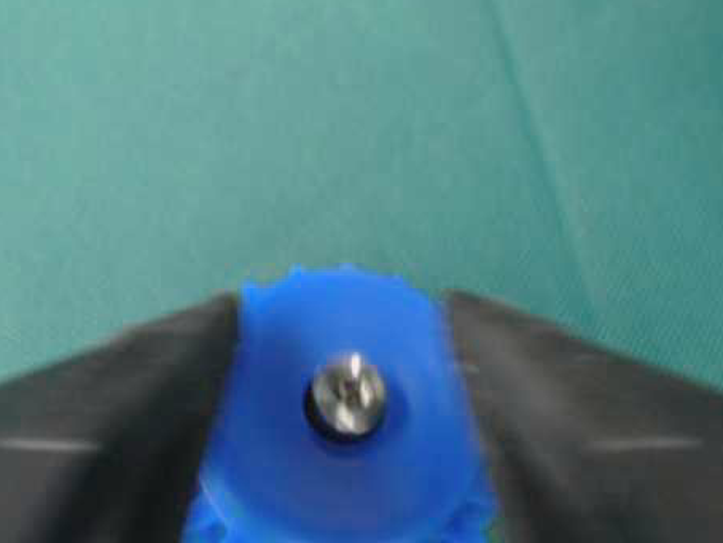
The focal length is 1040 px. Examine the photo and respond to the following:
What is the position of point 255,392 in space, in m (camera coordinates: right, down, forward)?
(-0.017, 0.020, 0.167)

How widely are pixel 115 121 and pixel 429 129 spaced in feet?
0.24

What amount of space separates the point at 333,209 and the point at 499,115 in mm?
49

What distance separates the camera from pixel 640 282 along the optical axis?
0.24 m

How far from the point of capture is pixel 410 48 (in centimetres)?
25.8

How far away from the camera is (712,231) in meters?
0.24

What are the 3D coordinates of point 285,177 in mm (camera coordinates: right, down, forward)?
(-17, -22, 238)

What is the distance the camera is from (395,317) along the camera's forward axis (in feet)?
0.58

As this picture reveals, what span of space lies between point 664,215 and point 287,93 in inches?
3.70

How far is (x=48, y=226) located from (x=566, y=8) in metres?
0.14

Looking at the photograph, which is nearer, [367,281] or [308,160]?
[367,281]

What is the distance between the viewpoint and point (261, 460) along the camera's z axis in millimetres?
162

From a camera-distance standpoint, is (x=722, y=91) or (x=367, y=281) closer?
(x=367, y=281)

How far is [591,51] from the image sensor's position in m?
0.26

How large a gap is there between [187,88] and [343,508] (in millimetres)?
123

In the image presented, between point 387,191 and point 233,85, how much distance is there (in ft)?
0.15

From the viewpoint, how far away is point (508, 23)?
265 millimetres

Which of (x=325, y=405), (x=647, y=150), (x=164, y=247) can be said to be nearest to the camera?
(x=325, y=405)

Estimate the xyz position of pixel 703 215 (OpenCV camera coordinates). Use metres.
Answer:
(0.081, -0.013, 0.246)

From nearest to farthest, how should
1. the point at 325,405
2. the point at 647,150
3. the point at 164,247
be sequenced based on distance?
1. the point at 325,405
2. the point at 164,247
3. the point at 647,150

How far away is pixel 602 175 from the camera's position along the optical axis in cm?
24.8

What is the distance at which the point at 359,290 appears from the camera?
179 mm
